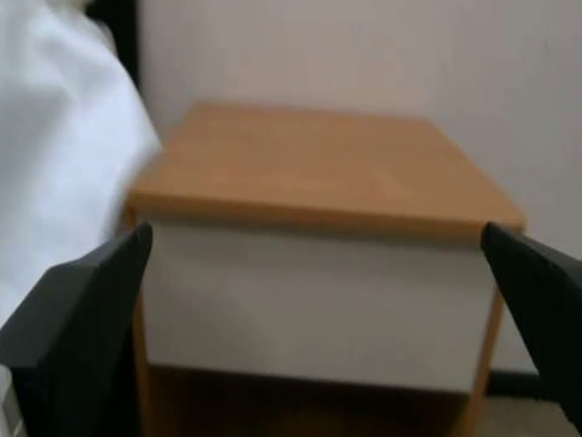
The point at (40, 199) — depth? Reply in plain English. Seen from the camera, the point at (40, 199) lies at a depth of 0.128 meters.
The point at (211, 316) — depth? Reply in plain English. Seen from the camera, the point at (211, 316) lies at a depth of 0.416 meters.
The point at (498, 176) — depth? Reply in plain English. Seen from the camera, the point at (498, 176) lies at a depth of 0.706 meters.
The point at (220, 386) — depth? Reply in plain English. Seen from the camera, the point at (220, 386) lies at a depth of 0.718 meters.
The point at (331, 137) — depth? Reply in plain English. Seen from the camera, the point at (331, 137) lies at a depth of 0.547 meters.
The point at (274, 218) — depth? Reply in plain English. Seen from the camera, the point at (274, 218) lies at a depth of 0.363 meters.
